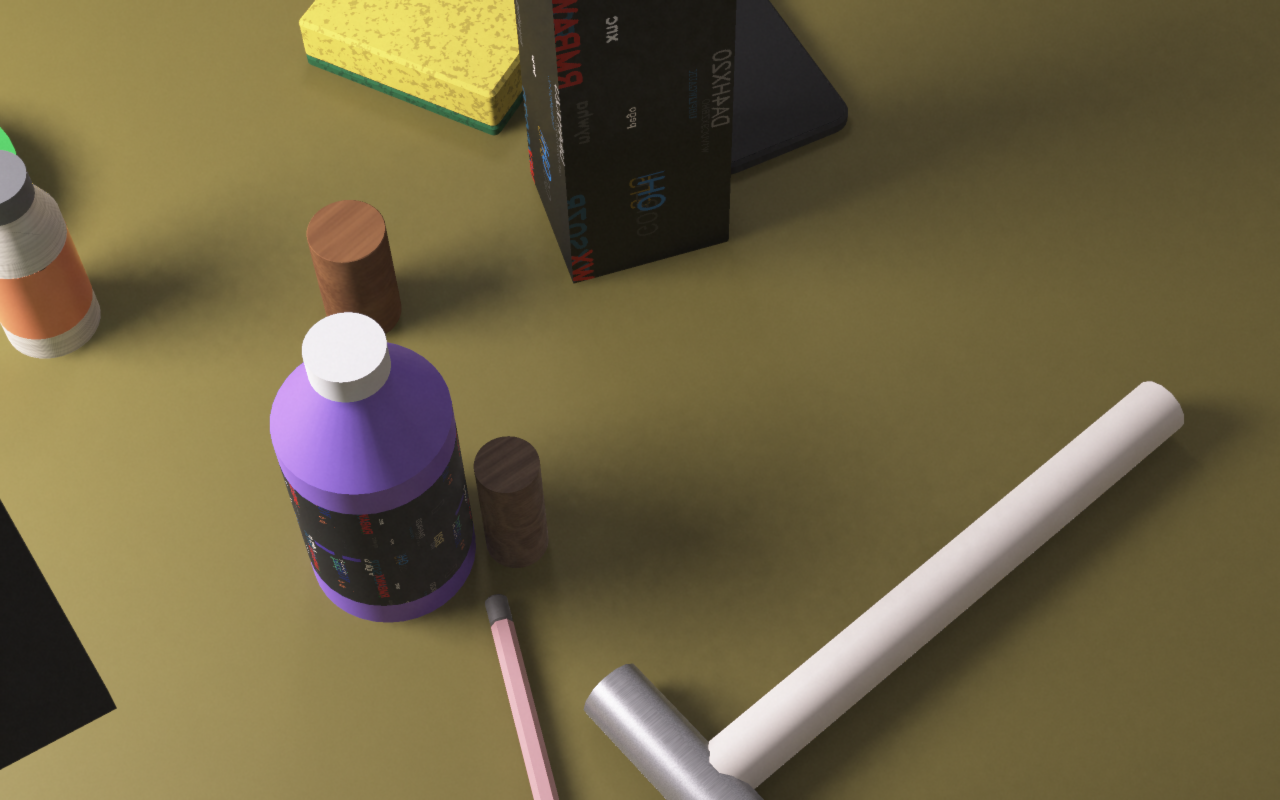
**Question:** Tell me if the bottle @ [374, 472] is farther away than the sponge @ [424, 53].
(A) No
(B) Yes
**Answer:** (A)

**Question:** Estimate depth: the cylinder @ [354, 262].
(A) 130 cm
(B) 85 cm
**Answer:** (B)

**Question:** Say which is more distant from the camera: point [481, 84] or point [665, 726].
(A) point [665, 726]
(B) point [481, 84]
**Answer:** (B)

**Question:** Which object lies further away from the lens, point [469, 528] or point [21, 20]?
(A) point [469, 528]
(B) point [21, 20]
**Answer:** (B)

**Question:** In this picture, how far from the camera is point [391, 278]?
(A) 161 cm
(B) 88 cm
**Answer:** (B)

**Question:** checking depth order, point [1154, 748] or point [717, 292] nearer the camera?
(A) point [717, 292]
(B) point [1154, 748]
**Answer:** (B)

**Question:** Find the distance between the cylinder @ [354, 262] and the bottle @ [374, 472].
(A) 8 cm
(B) 4 cm
(C) 27 cm
(D) 15 cm
**Answer:** (D)

**Question:** If you measured straight from point [665, 726] to point [21, 20] with a ruler, what would you get?
(A) 23 cm
(B) 51 cm
**Answer:** (B)

